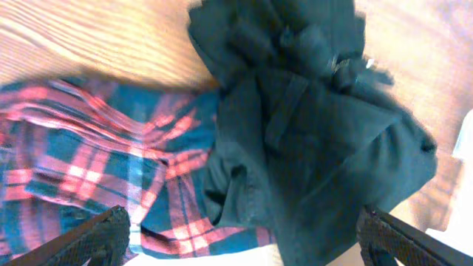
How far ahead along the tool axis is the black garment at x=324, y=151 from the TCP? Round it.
10 cm
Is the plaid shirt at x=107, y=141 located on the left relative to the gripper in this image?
yes
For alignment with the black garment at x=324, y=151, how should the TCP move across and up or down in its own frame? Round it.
right: 7 cm, down: 3 cm
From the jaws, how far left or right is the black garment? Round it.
right: 7 cm
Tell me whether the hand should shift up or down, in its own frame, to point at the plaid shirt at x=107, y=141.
down
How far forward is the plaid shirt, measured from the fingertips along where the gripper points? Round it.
12 cm
